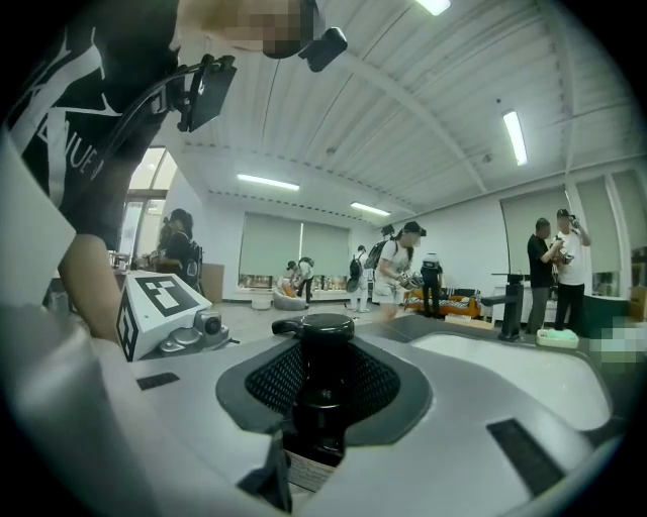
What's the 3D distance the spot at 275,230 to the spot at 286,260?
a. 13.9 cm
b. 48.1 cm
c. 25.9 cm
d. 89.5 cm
d
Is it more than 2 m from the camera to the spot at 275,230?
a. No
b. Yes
b
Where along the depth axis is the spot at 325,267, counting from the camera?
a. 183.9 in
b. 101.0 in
a
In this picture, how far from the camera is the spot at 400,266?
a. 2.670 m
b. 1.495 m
b
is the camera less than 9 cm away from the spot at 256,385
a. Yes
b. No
a
